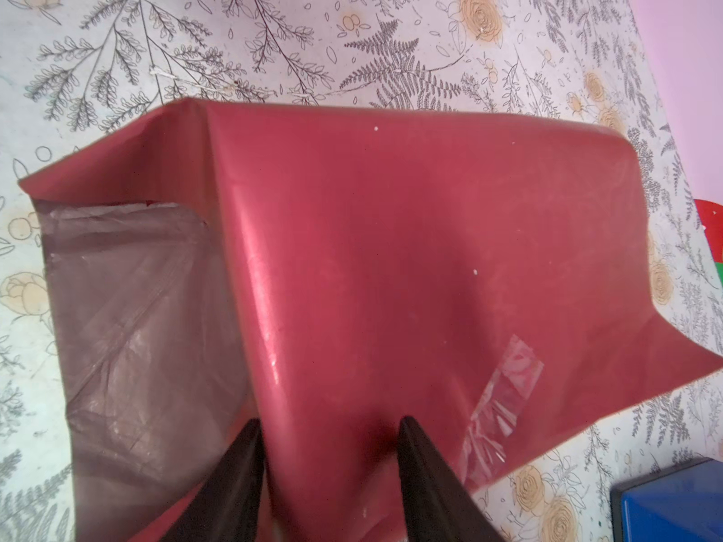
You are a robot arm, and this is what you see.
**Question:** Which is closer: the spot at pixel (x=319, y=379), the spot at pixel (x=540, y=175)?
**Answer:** the spot at pixel (x=319, y=379)

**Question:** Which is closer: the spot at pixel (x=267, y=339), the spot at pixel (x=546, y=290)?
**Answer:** the spot at pixel (x=267, y=339)

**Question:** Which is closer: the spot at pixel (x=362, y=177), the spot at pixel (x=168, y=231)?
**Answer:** the spot at pixel (x=362, y=177)

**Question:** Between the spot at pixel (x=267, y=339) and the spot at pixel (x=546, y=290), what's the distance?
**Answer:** approximately 11.3cm

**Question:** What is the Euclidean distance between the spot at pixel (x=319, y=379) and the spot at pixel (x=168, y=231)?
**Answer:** approximately 10.9cm

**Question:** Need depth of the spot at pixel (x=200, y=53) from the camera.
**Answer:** approximately 15.2cm

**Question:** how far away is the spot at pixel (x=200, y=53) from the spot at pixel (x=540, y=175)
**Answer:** approximately 17.6cm

